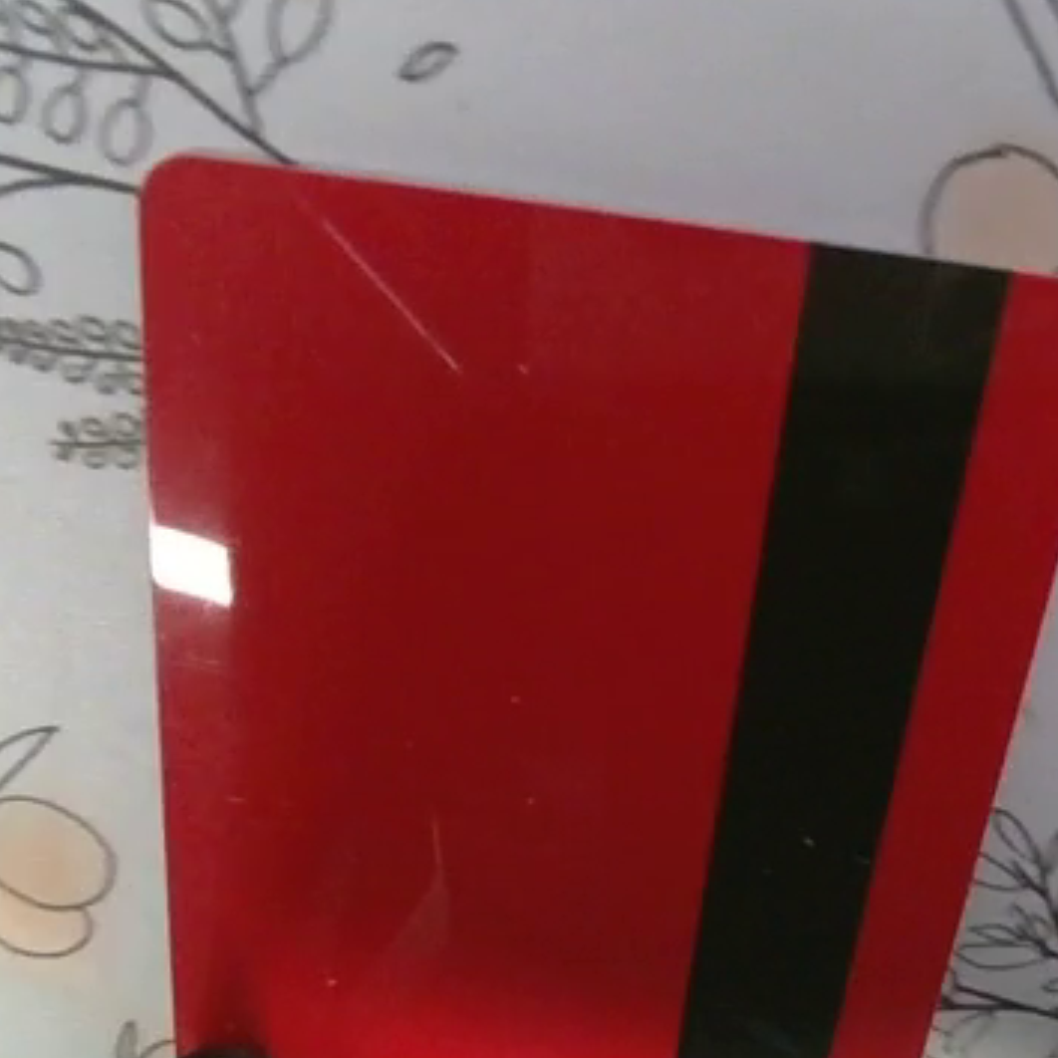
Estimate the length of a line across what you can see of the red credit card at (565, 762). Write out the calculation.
Actual span ≈ 5.4 cm
Endpoints: (162, 706), (984, 821)
Span in the image = sqrt((984 - 162)^2 + (821 - 706)^2) = 830 px
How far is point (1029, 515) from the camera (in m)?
0.08
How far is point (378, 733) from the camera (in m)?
0.08
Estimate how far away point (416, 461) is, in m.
0.07
